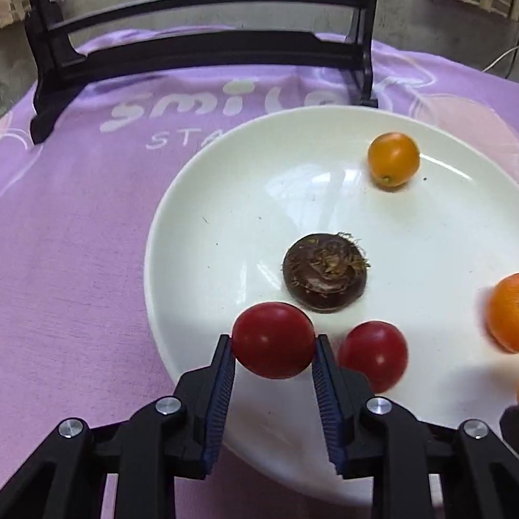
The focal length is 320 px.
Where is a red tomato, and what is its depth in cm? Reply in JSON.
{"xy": [274, 339], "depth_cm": 10.9}
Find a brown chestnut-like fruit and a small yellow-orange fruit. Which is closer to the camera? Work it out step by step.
Brown chestnut-like fruit: pixel (324, 279), depth ≈ 14.8 cm
Small yellow-orange fruit: pixel (392, 160), depth ≈ 19.5 cm
Comparison: 14.8 < 19.5
Closer: brown chestnut-like fruit
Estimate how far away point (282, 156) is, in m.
0.22
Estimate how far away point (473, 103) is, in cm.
28.3
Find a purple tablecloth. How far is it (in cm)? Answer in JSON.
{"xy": [12, 262], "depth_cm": 17.8}
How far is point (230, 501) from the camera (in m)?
0.12
